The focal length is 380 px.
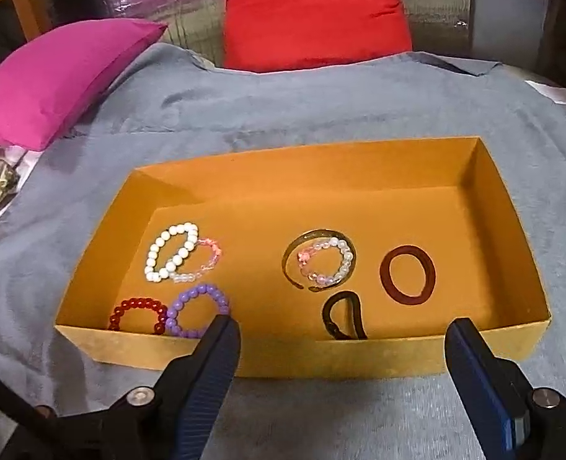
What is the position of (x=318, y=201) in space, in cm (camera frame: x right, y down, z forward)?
(3.6, -2.8, 38.4)

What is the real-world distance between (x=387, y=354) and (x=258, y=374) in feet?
0.316

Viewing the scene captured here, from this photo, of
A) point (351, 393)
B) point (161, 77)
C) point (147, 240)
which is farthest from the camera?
point (161, 77)

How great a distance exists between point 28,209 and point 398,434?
605 millimetres

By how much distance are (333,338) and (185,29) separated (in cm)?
96.5

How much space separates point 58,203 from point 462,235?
54.6cm

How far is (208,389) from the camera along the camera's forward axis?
90 millimetres

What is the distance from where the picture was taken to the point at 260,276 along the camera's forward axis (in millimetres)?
333

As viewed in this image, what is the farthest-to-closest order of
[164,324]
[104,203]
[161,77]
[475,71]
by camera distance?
[161,77]
[475,71]
[104,203]
[164,324]

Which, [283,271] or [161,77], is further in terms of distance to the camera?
[161,77]

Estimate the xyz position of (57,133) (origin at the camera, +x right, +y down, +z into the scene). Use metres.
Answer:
(-0.338, -0.136, 0.480)

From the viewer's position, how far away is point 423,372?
233 millimetres

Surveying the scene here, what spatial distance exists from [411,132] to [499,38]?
0.693 metres

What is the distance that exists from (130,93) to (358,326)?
559 mm

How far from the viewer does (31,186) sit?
22.35 inches

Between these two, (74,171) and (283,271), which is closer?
(283,271)

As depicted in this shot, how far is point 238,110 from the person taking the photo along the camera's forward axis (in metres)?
0.572

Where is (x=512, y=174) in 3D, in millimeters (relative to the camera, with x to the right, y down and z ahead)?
(242, -59, 350)

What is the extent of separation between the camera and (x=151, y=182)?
1.337 feet

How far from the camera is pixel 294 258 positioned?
33.8 cm

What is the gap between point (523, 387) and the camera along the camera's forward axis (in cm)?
7.1

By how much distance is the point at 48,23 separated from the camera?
74.8cm

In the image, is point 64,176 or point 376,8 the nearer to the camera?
point 64,176
